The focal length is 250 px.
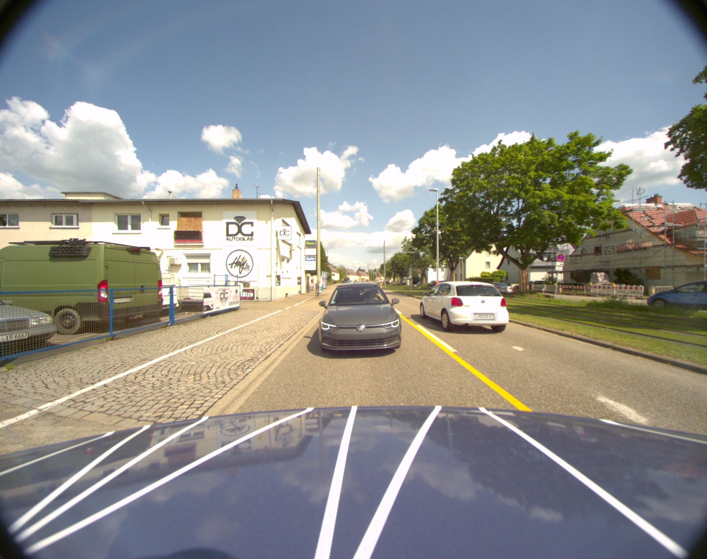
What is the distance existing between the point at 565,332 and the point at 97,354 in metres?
12.4

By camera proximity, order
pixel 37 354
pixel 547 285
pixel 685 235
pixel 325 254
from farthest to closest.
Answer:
pixel 325 254 > pixel 547 285 > pixel 685 235 > pixel 37 354

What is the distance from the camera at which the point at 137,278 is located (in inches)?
306

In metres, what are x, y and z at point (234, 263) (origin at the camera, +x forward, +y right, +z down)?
(17.76, -8.64, -1.33)

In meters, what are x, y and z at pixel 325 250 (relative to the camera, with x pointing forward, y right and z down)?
(73.79, -8.67, -9.39)

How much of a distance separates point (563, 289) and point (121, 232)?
42.0m

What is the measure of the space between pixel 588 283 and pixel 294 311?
31.1m

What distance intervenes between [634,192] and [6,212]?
54.1 metres

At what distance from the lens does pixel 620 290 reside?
71.0ft

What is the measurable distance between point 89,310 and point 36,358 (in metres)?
1.21

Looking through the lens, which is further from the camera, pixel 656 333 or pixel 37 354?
pixel 656 333

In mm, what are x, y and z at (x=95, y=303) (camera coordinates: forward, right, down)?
(6606, -6905, 556)

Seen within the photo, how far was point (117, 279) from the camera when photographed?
713 cm

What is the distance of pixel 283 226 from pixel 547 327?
17928mm

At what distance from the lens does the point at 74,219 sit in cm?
2066

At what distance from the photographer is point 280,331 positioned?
816cm

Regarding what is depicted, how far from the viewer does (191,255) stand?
17963mm

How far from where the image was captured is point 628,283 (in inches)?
988

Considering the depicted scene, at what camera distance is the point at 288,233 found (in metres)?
18.1

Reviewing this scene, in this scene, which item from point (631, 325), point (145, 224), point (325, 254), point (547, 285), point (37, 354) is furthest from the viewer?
point (325, 254)

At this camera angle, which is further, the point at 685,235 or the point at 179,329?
the point at 685,235

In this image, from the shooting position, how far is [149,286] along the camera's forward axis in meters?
8.18
